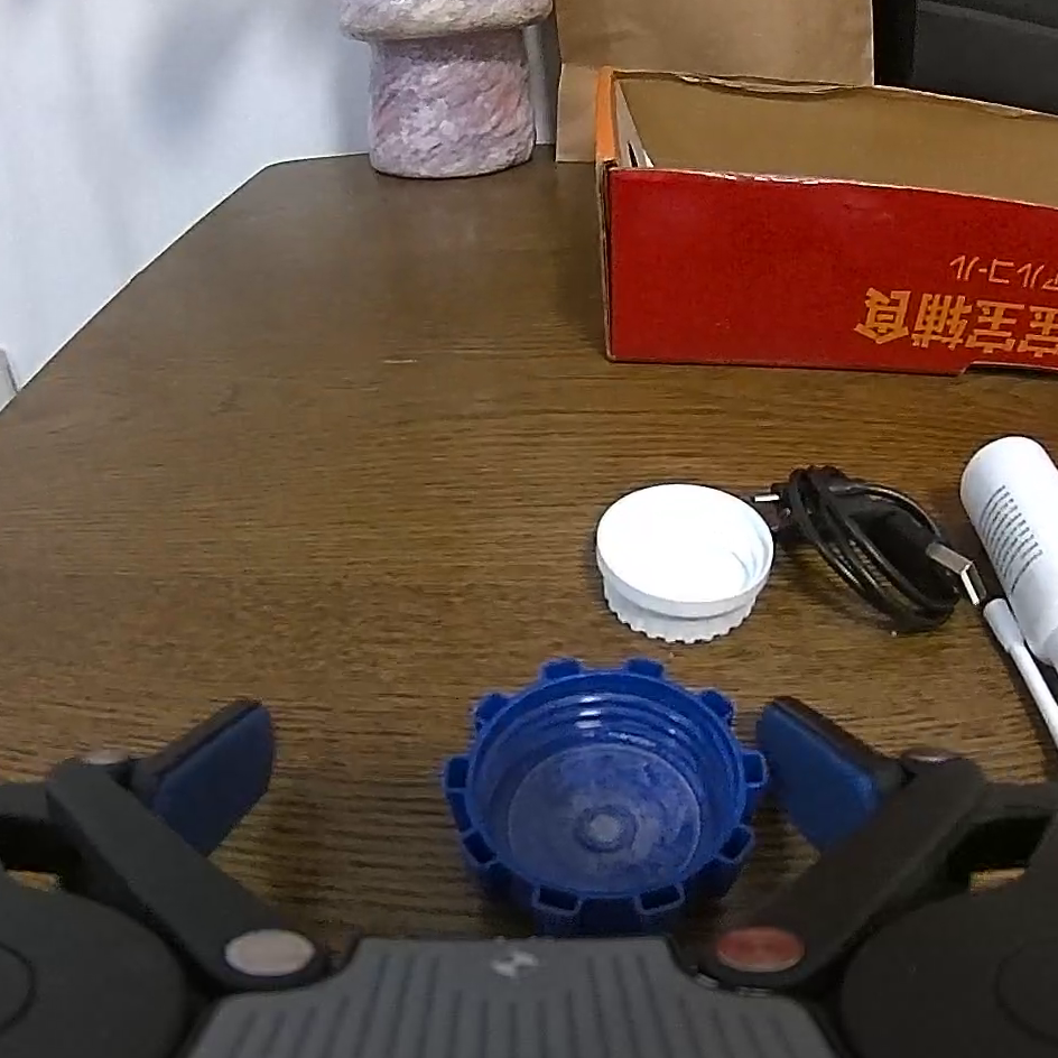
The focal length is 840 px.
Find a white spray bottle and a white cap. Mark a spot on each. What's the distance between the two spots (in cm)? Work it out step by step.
White spray bottle: at (1056, 591), depth ≈ 15.9 cm
White cap: at (686, 563), depth ≈ 18.5 cm
Gap in the image plane ≈ 8.3 cm
Depth gap = 18.5 − 15.9 = 2.6 cm
Distance = √(gap in the image plane² + depth gap²) = √(8.3² + 2.6²) = 8.7 cm
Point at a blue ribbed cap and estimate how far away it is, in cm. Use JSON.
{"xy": [602, 815], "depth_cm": 14.4}
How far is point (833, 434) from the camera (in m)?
0.252
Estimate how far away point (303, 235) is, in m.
0.428
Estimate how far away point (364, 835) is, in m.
0.153
